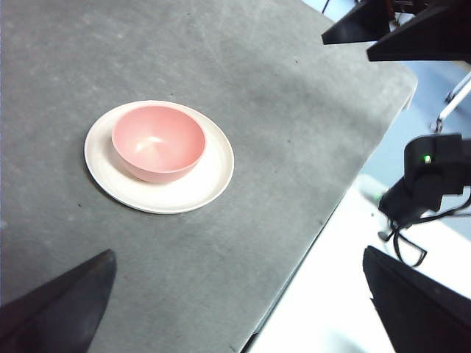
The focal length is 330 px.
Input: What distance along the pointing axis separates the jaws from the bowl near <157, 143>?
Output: 0.369 m
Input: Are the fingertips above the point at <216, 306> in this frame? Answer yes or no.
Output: Yes
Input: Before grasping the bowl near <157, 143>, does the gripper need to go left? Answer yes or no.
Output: Yes
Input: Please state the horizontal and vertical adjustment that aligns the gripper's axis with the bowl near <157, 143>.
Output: 0.122 m to the left, 0.053 m down
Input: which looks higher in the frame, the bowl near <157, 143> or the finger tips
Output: The bowl near <157, 143>
